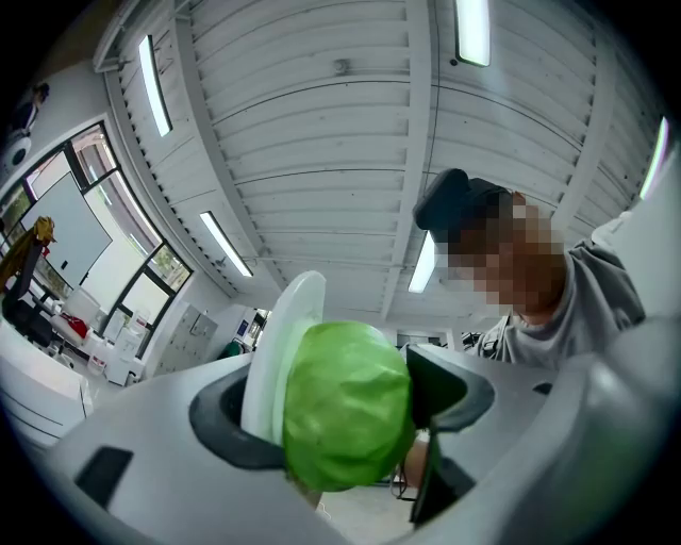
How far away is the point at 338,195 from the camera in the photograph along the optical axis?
5.138 ft

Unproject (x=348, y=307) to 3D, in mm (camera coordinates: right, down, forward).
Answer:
(115, 752, 3372)

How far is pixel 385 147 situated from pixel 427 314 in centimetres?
311.3

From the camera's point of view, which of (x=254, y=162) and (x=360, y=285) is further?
(x=360, y=285)

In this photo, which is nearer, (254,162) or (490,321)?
(254,162)

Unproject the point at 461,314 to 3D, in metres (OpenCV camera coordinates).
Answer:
(2.516, 0.911, 2.920)

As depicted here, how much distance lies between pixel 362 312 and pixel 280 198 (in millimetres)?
2633

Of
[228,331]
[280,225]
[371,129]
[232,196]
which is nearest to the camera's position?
[371,129]

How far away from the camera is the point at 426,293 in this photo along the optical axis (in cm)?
256.3

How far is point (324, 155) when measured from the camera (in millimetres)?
1276

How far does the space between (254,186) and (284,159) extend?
1.757 ft

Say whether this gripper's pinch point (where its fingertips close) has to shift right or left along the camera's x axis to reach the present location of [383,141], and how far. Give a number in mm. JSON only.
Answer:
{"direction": "right", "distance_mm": 328}

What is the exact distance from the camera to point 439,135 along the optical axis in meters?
0.96

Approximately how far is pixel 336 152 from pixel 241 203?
1.34m

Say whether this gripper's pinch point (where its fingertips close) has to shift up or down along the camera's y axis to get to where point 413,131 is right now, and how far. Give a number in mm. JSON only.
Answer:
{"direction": "up", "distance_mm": 1128}

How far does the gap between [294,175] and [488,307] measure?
4024 millimetres

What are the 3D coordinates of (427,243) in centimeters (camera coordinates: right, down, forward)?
(77.3, -26.4, 137.0)

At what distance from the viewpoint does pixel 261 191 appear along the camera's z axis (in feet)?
5.36

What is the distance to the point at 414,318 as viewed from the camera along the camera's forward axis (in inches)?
122.75

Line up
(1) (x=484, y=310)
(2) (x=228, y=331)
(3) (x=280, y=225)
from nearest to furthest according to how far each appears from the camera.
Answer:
(3) (x=280, y=225) → (1) (x=484, y=310) → (2) (x=228, y=331)

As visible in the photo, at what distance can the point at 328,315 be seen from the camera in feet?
11.05

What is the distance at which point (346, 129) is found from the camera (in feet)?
3.52

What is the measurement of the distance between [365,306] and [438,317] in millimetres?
1602

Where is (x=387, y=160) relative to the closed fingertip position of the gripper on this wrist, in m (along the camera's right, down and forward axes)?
(0.383, -1.032, 1.106)

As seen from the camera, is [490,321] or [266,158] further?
[490,321]

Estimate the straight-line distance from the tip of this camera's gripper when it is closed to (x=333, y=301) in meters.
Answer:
3.26

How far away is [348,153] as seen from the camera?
1233 millimetres
